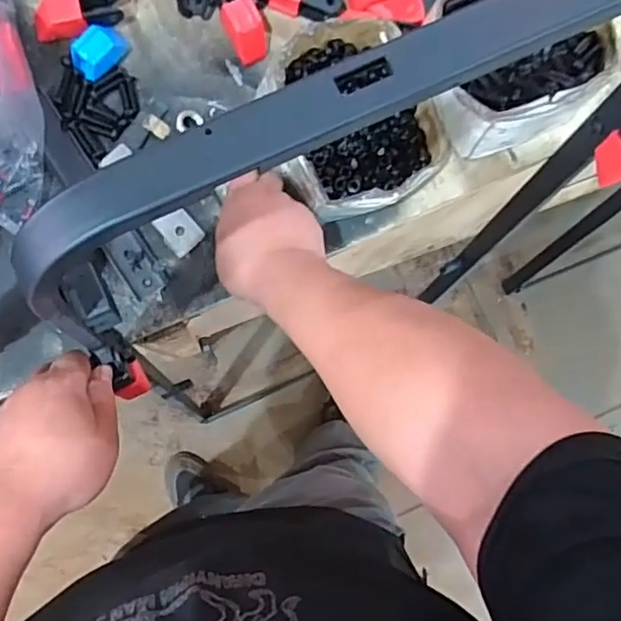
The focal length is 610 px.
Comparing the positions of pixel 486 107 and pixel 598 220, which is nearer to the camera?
pixel 486 107

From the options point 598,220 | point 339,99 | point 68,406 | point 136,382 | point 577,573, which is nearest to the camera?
point 577,573

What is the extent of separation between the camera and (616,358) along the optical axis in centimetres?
171.6

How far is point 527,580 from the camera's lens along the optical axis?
10.35 inches

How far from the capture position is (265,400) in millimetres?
1361

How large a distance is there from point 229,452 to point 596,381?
1039 millimetres

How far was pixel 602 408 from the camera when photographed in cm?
173.9

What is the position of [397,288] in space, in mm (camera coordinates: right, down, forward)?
(205, -48, 1517)

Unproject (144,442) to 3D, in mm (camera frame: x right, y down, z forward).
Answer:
(-371, 295, 1314)

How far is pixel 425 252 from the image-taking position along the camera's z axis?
1442mm

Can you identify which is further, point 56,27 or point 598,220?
point 598,220

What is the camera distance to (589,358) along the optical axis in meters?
1.754

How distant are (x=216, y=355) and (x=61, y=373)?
96.4 cm

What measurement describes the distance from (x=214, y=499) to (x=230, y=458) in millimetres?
135

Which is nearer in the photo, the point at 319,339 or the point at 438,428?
the point at 438,428

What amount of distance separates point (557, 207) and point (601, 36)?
103.5cm

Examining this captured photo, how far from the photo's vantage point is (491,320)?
151.7 centimetres

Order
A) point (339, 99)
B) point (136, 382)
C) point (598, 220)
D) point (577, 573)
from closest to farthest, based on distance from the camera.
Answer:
1. point (577, 573)
2. point (339, 99)
3. point (136, 382)
4. point (598, 220)

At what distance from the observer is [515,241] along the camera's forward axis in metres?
1.670

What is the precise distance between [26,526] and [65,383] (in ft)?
0.320

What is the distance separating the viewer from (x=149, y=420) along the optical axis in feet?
4.354

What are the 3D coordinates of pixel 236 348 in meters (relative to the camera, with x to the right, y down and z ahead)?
(-0.169, 0.086, 1.368)

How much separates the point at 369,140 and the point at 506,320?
1.012 metres
